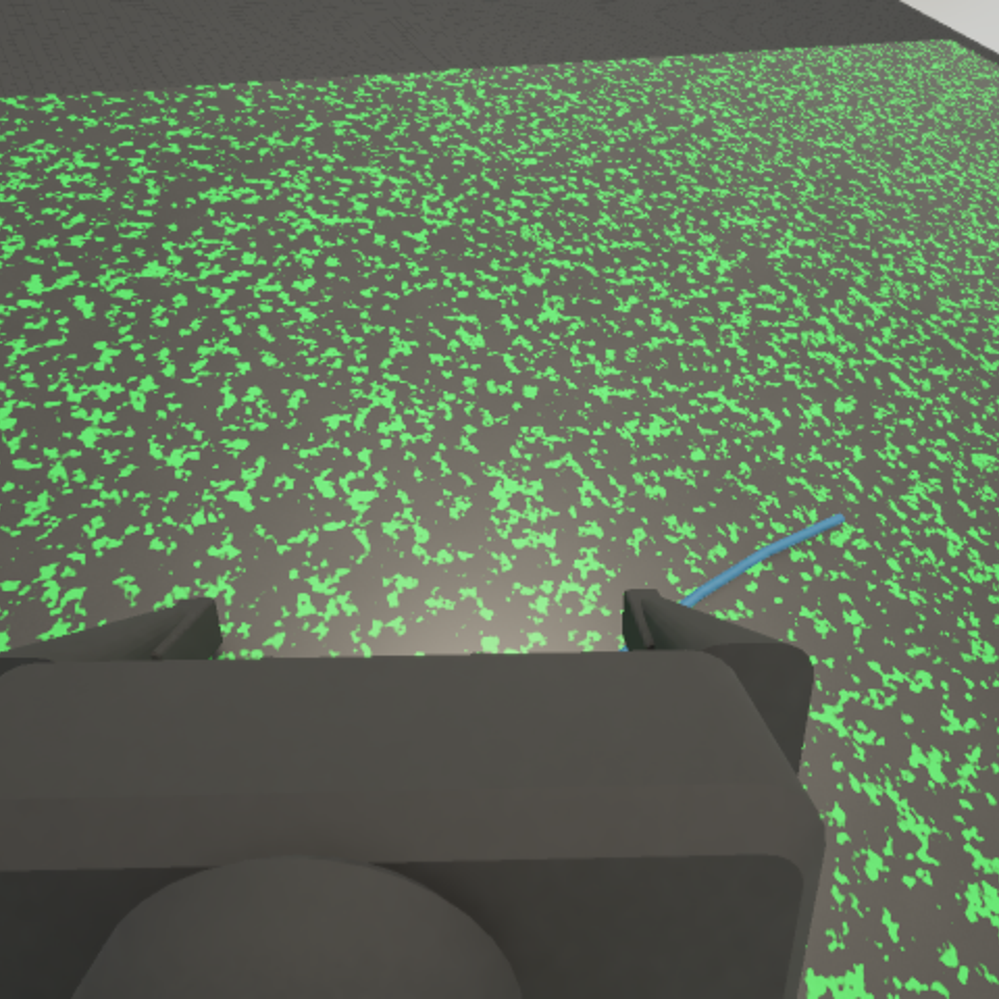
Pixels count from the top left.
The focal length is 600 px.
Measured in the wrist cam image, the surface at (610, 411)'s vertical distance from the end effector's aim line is 3.4 centimetres up.
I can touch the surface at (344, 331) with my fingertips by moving 4.1 centimetres to the left, 6.2 centimetres up and 10.7 centimetres forward.
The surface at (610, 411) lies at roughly 23.1 centimetres from the camera.
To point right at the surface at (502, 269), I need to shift 1.9 centimetres to the right and 8.7 centimetres up.
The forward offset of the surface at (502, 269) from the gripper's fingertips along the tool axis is 15.5 centimetres.
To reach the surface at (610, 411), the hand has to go right.
